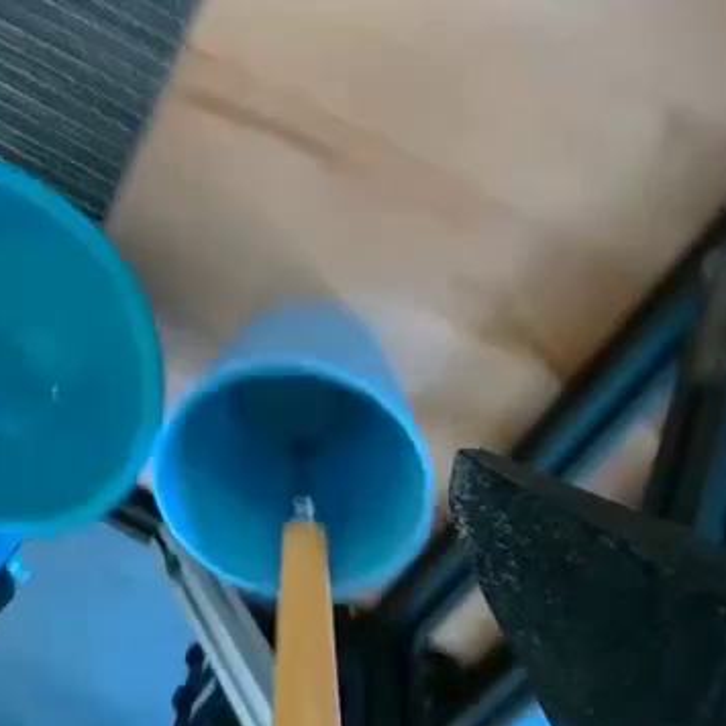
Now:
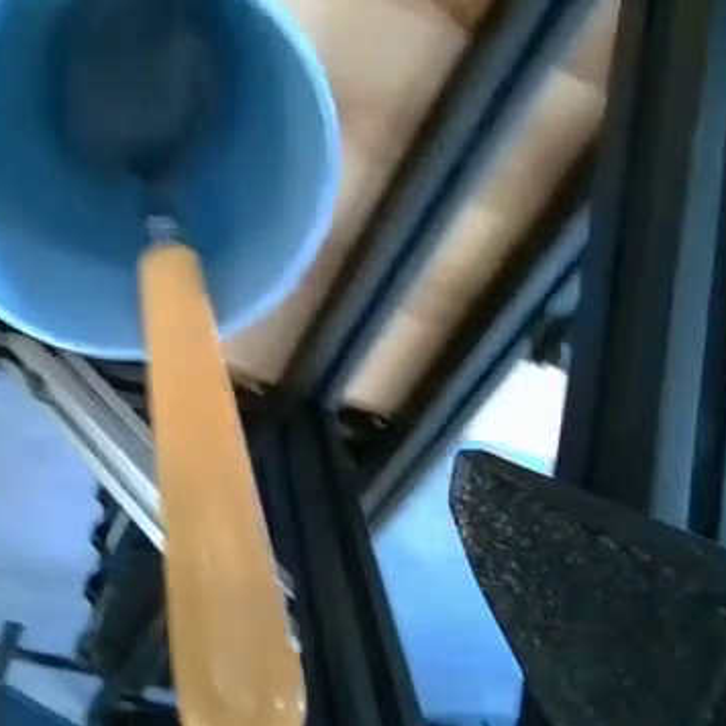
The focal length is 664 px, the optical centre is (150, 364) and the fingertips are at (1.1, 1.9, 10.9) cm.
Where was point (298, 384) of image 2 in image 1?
[389, 623]
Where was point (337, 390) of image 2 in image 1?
[423, 635]
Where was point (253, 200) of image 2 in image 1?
[370, 497]
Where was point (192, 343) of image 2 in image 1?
[312, 595]
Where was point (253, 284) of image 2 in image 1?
[360, 564]
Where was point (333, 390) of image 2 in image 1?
[419, 634]
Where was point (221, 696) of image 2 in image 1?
out of view
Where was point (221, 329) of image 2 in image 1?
[333, 588]
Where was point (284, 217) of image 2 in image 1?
[389, 524]
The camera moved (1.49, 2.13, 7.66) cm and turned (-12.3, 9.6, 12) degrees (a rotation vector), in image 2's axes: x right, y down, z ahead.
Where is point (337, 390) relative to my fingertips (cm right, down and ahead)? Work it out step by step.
Same point in image 1: (423, 635)
Lens distortion: small
Corrected for the turn = (423, 635) rotated by (12.3, -9.6, -12) degrees = (321, 427)
Parallax in y = 427 - 390 = 37 px
Pixels from centre = 427 - 364 = 63 px
Depth = (focal length × move down - pixels from centre × move ahead) / parallax = (664 × 2.13 - 63 × 7.66) / 37 = (1414.32 - 482.58) / 37 = 931.74 / 37 = 25.2 cm
Right of the camera = (x - centre x) × depth / focal length = (337 - 150) × 25.2 / 664 = 7.1 cm
Down from the camera = (y - centre y) × depth / focal length = (390 - 364) × 25.2 / 664 = 1.0 cm
From the fingertips = (right, down, depth) - fingertips = (7.1, 1.0, 25.2) - (1.1, 1.9, 10.9) = (6.0, -0.9, 14.3) cm
Between the fingers? no
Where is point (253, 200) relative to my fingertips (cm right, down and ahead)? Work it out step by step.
Same point in image 1: (370, 497)
Lens distortion: small
Corrected for the turn = (370, 497) rotated by (12.3, -9.6, -12) degrees = (257, 316)
Parallax in y = 316 - 200 = 116 px
Pixels from centre = 316 - 364 = -48 px
Depth = (focal length × move down - pixels from centre × move ahead) / parallax = (664 × 2.13 - (-48) × 7.66) / 116 = (1414.32 - (-367.68)) / 116 = 1782 / 116 = 15.4 cm
Right of the camera = (x - centre x) × depth / focal length = (253 - 150) × 15.4 / 664 = 2.4 cm
Down from the camera = (y - centre y) × depth / focal length = (200 - 364) × 15.4 / 664 = -3.8 cm
From the fingertips = (right, down, depth) - fingertips = (2.4, -3.8, 15.4) - (1.1, 1.9, 10.9) = (1.3, -5.7, 4.5) cm
Between the fingers? no
